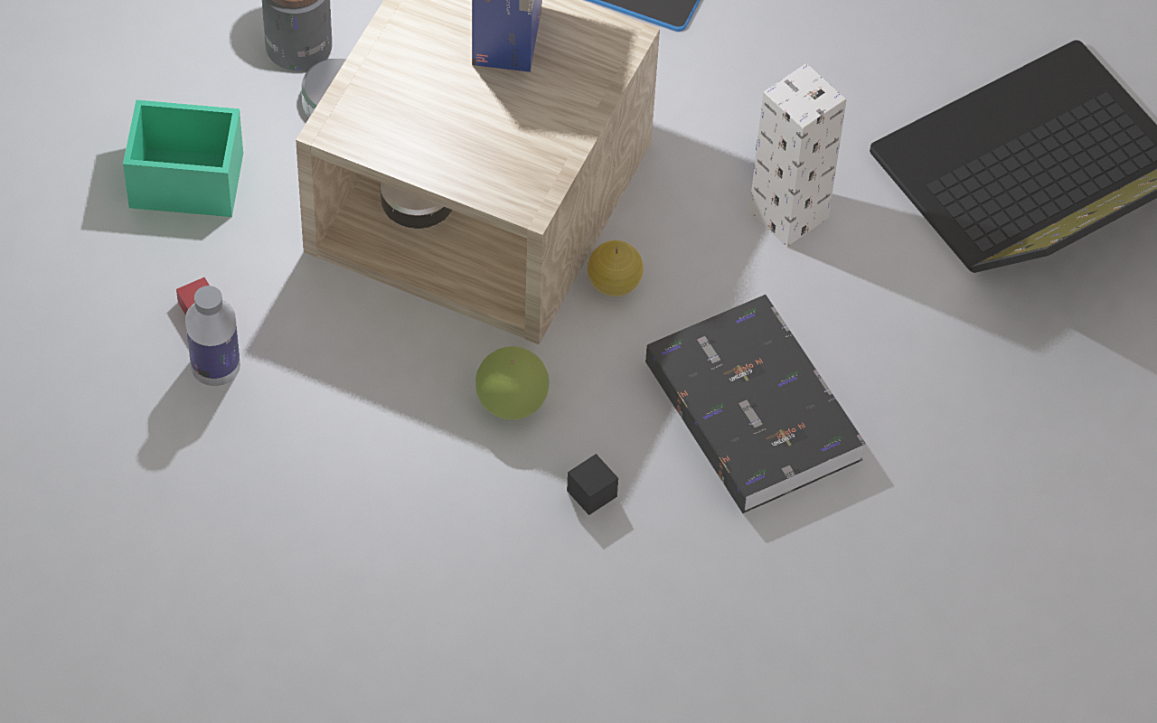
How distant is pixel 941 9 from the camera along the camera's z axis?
4.08 meters

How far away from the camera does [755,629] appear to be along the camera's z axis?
359.8 cm

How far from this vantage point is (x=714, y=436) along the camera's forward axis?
368.9cm

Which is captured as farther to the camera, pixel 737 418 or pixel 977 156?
pixel 977 156

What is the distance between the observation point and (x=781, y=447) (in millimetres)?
3684

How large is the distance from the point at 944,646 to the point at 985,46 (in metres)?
0.82

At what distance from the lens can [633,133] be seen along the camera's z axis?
384.4 centimetres

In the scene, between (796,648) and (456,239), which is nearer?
(796,648)

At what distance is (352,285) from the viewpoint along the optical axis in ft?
12.56

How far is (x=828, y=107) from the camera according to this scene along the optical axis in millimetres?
3707

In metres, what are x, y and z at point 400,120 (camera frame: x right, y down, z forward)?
(-0.194, -0.263, 3.696)

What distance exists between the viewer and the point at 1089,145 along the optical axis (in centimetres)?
395.3

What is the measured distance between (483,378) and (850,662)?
0.51 m

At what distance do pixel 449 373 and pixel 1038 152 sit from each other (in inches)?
29.39

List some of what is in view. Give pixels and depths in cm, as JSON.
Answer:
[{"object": "bin", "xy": [183, 158], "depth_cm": 391.7}, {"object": "block", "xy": [592, 484], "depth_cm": 364.6}]

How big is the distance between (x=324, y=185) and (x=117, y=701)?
634mm

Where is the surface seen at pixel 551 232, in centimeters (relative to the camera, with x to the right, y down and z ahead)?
(-2.9, -13.9, 365.2)
